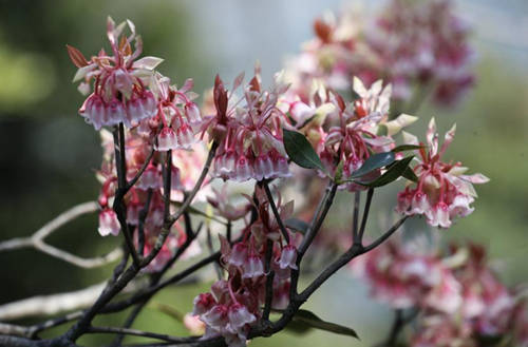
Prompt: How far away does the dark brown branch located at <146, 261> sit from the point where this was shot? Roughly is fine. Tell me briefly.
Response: Around 37 cm.

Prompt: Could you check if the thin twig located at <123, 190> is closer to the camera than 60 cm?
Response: Yes.

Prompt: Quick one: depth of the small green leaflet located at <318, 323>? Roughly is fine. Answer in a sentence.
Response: It's roughly 40 cm from the lens.

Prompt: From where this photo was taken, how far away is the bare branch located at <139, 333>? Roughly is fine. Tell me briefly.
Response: Looks like 38 cm.

